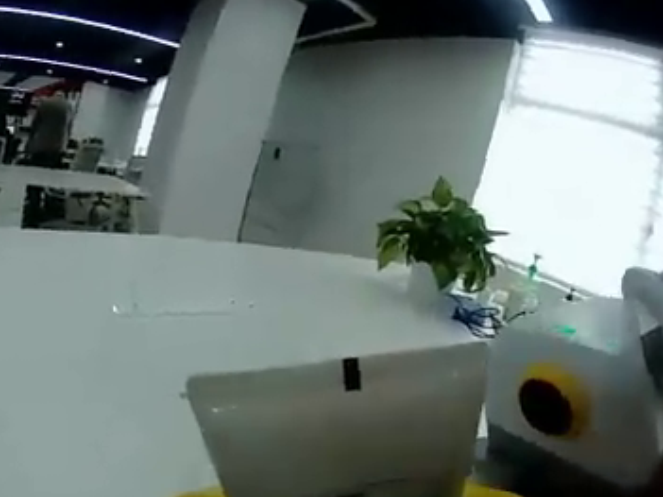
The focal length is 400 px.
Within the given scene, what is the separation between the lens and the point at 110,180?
100.31 inches

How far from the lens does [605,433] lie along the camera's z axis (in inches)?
3.59

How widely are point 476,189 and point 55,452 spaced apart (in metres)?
2.717

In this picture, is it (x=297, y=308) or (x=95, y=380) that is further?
(x=297, y=308)

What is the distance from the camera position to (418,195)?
9.496ft

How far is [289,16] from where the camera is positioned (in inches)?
110.75

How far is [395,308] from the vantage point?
39.75 inches

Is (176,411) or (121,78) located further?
(121,78)

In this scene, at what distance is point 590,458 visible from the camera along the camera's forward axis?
0.095 metres

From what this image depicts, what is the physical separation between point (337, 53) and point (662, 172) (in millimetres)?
2980

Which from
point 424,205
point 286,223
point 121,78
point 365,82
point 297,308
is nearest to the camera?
point 297,308

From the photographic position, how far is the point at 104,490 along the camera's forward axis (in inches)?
8.91

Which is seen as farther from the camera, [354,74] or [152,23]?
[152,23]

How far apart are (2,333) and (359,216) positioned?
9.611 ft

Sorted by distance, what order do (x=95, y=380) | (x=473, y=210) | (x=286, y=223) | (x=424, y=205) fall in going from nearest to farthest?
(x=95, y=380), (x=473, y=210), (x=424, y=205), (x=286, y=223)

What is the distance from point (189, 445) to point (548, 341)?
0.325m

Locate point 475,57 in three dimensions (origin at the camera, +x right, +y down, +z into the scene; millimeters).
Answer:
(1074, -1502, 2687)

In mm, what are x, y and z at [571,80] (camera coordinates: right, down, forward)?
(1621, -1226, 2226)

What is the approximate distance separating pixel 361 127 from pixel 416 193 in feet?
2.689

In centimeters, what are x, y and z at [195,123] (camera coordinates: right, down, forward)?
(-95.4, -90.3, 262.3)

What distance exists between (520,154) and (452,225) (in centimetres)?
172.6

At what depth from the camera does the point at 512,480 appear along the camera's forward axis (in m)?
0.127

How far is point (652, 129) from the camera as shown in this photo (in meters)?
1.853
